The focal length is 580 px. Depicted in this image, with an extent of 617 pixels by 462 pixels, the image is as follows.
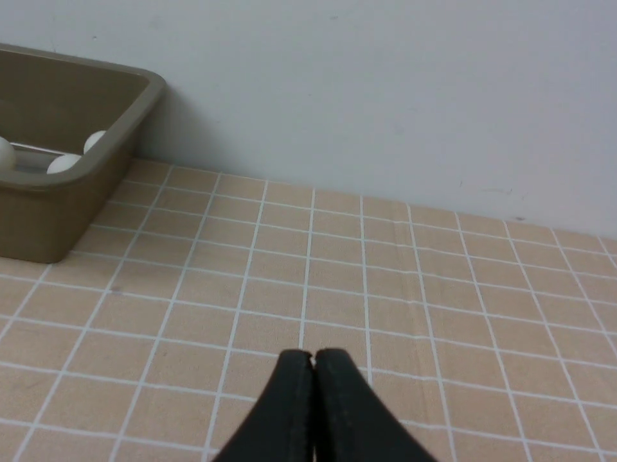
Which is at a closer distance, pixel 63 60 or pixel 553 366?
pixel 553 366

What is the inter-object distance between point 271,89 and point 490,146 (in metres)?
0.212

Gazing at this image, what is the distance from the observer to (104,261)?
1.452 ft

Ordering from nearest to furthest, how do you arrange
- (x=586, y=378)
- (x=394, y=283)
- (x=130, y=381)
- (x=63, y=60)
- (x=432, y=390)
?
(x=130, y=381), (x=432, y=390), (x=586, y=378), (x=394, y=283), (x=63, y=60)

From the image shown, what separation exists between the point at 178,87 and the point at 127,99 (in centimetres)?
4.9

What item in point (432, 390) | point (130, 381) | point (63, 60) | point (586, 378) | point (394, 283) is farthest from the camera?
point (63, 60)

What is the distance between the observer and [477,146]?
0.557 meters

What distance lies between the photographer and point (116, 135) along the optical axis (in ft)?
1.395

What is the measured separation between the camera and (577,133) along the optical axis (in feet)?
1.774

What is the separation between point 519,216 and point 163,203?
0.349 m

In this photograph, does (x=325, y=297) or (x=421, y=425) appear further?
(x=325, y=297)

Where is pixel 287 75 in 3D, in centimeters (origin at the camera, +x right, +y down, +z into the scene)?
(-1.9, -14.3, 53.7)

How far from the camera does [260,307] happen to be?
0.426m

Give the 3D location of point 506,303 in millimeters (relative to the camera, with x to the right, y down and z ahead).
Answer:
(159, 59, 473)

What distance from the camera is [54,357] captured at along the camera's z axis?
35.8 cm

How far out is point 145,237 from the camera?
1.564 feet

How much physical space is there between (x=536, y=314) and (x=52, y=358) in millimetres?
357

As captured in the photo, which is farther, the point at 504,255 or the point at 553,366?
the point at 504,255

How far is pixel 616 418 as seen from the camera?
15.18 inches

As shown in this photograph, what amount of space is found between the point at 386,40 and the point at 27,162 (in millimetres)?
348

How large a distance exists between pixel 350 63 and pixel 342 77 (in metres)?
0.014

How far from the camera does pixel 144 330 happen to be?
0.389 meters

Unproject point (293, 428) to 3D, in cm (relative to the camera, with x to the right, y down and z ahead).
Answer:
(-0.2, 2.9, 8.4)
